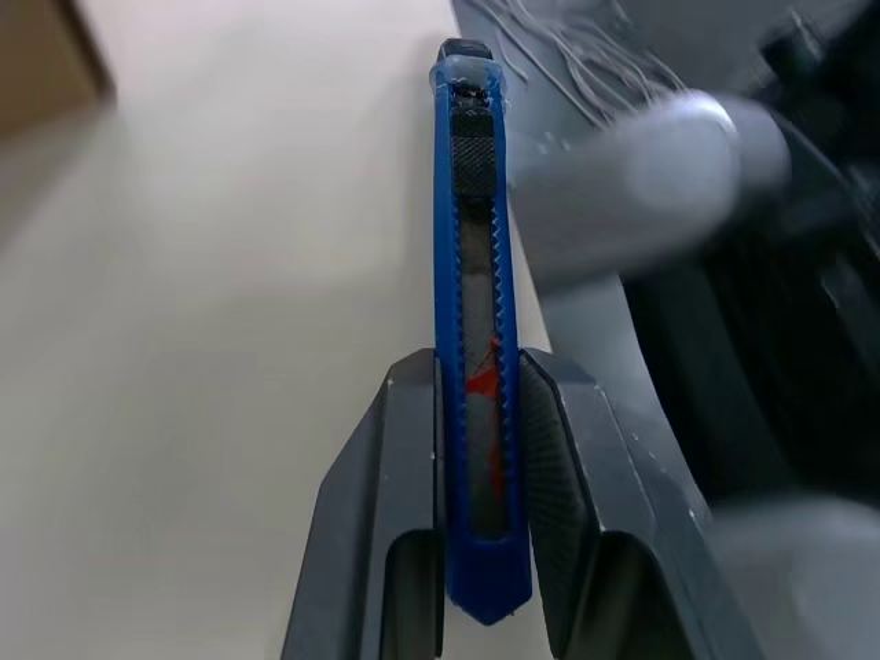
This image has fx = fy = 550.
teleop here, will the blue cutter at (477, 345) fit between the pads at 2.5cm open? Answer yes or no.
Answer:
yes
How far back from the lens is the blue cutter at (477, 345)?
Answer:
Maybe 95mm.
